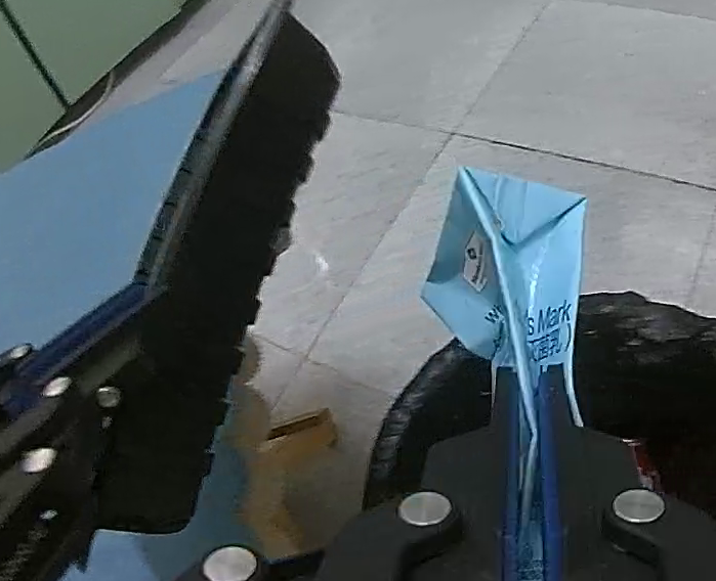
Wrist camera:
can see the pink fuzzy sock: N
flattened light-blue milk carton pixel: (508,270)
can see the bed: N
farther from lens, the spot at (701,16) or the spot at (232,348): spot at (701,16)
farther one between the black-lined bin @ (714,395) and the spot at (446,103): spot at (446,103)
